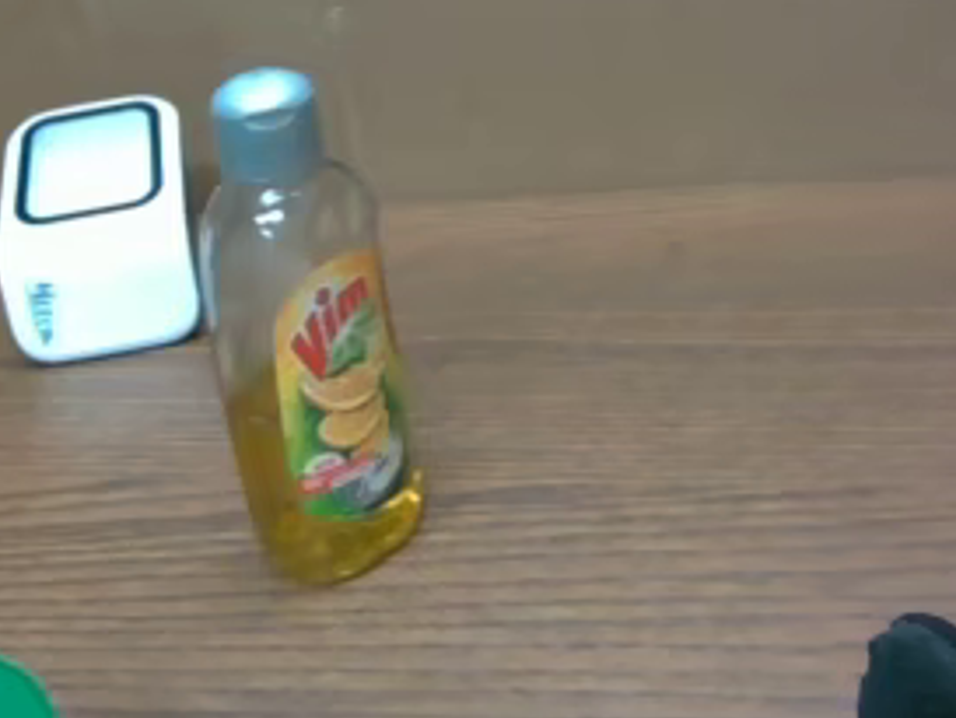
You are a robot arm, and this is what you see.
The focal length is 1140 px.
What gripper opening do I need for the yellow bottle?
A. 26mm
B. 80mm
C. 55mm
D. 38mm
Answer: C. 55mm
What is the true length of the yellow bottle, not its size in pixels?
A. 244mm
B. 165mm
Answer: B. 165mm
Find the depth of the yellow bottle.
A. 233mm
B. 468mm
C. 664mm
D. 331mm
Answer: D. 331mm
